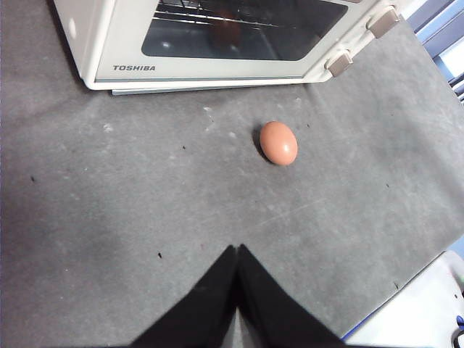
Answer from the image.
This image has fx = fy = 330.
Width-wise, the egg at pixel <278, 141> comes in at 4.5 centimetres.
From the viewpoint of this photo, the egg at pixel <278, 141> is 40.5 centimetres away.
